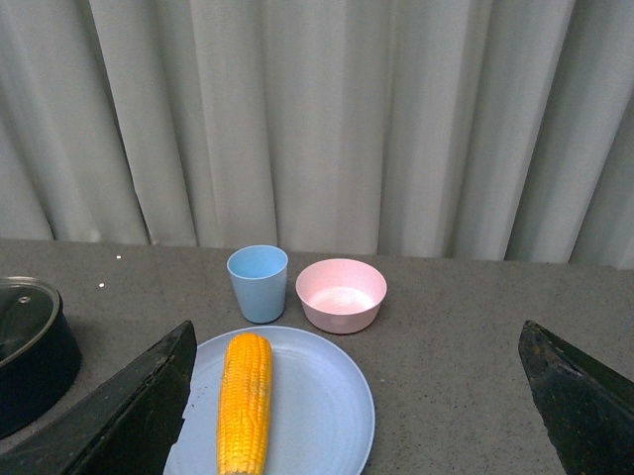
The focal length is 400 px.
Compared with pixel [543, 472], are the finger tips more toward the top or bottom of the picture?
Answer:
Top.
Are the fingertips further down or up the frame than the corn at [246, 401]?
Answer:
Up.
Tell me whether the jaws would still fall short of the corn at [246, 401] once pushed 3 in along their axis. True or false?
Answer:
True.
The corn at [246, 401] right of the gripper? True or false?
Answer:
False.
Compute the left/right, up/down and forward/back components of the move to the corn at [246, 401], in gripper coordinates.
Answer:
Left: 3.0 in, down: 9.5 in, forward: 6.6 in.
